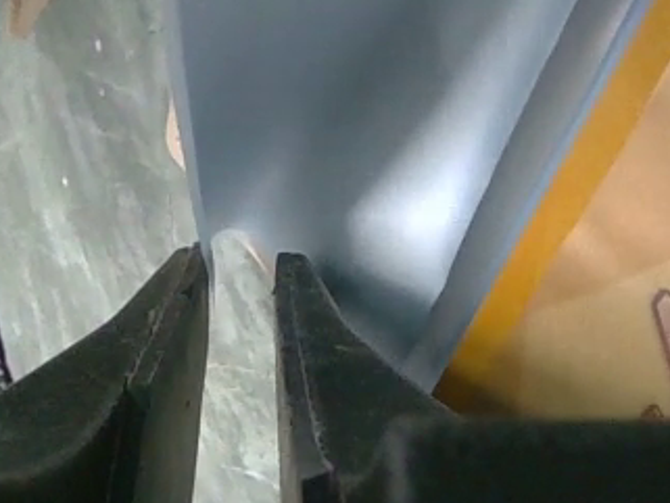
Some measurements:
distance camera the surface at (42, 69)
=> Around 8.8 inches
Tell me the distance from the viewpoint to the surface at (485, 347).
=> Around 4.5 inches
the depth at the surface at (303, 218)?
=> Around 6.0 inches
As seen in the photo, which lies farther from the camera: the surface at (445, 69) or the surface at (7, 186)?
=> The surface at (7, 186)
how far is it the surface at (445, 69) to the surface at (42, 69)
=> Around 5.4 inches
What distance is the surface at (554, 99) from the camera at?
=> Around 4.3 inches
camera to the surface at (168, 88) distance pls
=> Around 7.1 inches
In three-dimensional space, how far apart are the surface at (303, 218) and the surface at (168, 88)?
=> Around 1.9 inches
